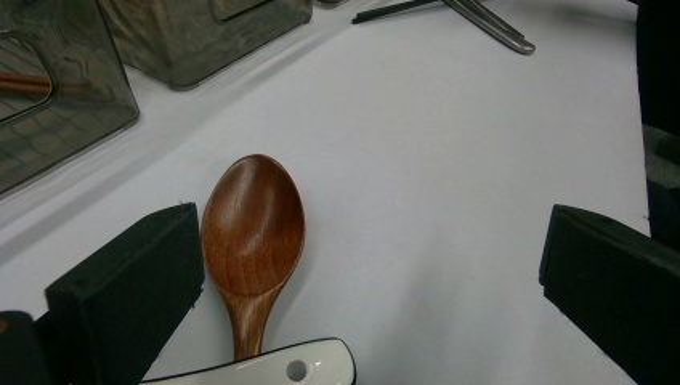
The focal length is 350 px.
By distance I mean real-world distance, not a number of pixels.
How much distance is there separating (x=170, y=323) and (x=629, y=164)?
27.1 centimetres

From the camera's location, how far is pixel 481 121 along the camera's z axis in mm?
234

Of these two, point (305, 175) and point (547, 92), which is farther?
point (547, 92)

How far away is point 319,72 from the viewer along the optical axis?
25.0 cm

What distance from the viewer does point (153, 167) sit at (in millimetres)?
175

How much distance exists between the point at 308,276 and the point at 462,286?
67mm

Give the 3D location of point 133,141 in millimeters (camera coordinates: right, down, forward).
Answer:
(-110, -27, 185)

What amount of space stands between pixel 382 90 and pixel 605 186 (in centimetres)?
15.0

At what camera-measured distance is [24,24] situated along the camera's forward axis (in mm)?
131

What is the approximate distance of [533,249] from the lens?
169mm

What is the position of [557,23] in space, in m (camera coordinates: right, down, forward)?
(0.231, -0.180, 0.367)

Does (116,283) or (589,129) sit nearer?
(116,283)

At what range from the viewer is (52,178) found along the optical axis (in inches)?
6.43

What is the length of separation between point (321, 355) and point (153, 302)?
2.45 inches

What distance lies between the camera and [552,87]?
275 mm

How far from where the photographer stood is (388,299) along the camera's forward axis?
0.144m

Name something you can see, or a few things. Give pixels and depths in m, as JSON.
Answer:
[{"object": "wooden spoon", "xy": [250, 233], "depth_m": 0.143}]
